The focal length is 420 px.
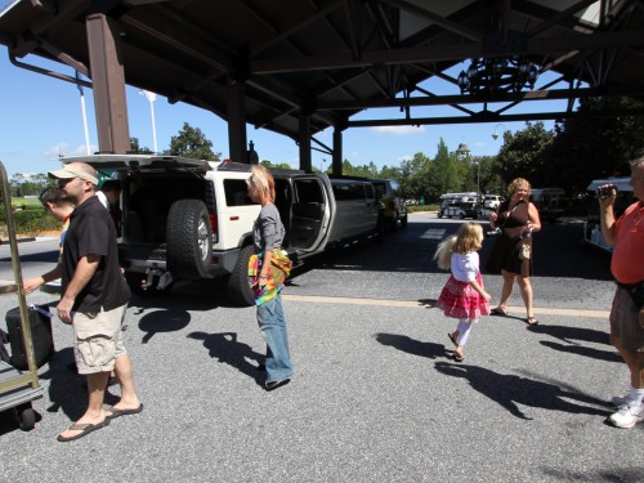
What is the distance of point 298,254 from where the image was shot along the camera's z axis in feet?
24.9

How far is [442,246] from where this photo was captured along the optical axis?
4.18 meters

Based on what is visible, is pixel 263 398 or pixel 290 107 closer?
pixel 263 398

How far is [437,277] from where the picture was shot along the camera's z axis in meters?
7.99

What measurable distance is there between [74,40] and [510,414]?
36.6 ft

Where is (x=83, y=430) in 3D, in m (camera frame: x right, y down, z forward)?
(-1.63, 1.31, 2.94)

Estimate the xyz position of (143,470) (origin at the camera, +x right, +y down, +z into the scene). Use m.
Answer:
(-1.06, 1.38, 2.53)

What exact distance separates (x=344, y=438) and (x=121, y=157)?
4.27 m

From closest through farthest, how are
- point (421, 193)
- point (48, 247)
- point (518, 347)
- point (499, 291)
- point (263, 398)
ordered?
point (263, 398)
point (518, 347)
point (499, 291)
point (48, 247)
point (421, 193)

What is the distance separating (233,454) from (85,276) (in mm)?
1467

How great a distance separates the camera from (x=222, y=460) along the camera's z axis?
2.58 metres

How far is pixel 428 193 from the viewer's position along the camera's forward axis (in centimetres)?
7785

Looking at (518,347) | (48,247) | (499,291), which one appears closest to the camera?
(518,347)

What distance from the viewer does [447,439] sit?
2.68 m

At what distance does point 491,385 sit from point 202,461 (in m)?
2.34

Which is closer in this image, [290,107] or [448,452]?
[448,452]

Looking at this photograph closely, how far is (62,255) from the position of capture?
3056 mm

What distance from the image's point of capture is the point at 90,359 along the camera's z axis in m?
2.91

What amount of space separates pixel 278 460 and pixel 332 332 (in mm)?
2430

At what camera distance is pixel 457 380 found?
355 cm

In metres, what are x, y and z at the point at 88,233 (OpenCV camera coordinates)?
(-1.46, -0.04, 2.77)

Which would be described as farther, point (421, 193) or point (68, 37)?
point (421, 193)

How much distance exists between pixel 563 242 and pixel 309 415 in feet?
41.6
